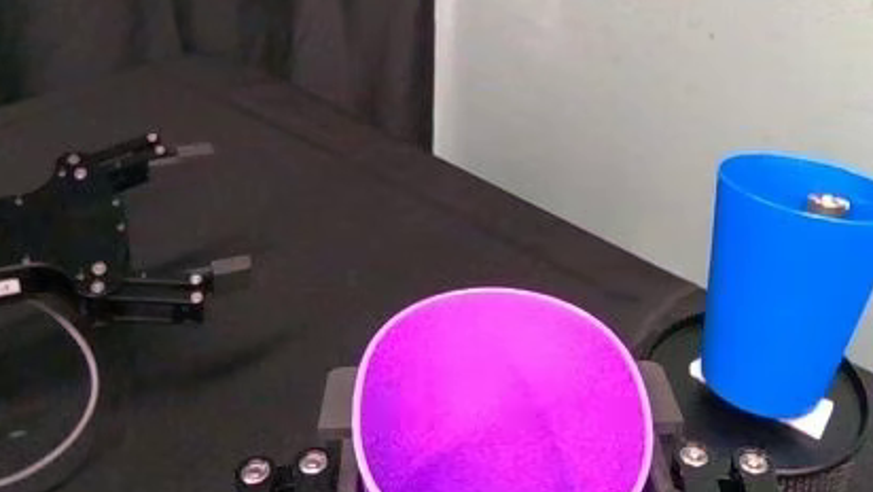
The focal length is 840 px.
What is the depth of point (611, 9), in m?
0.871
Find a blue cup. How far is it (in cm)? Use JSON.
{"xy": [795, 268], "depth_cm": 27.2}
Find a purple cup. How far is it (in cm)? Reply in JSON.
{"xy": [503, 410], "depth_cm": 16.8}
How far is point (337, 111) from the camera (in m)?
0.768
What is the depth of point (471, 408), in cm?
16.8
